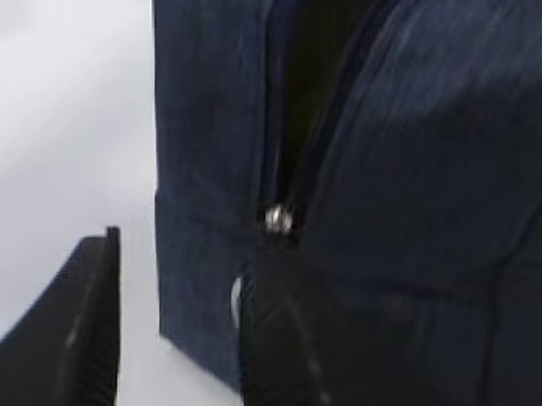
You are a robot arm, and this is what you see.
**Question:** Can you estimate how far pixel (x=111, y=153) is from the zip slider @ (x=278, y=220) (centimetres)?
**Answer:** 21.6 cm

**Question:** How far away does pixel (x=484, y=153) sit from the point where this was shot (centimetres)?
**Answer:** 16.8 cm

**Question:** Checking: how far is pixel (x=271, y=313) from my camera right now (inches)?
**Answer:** 3.8 in

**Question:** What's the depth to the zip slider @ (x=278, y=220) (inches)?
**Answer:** 7.7 in

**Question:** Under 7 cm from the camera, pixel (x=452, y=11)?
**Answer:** no

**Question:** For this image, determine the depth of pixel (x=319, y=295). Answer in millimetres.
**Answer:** 99 mm

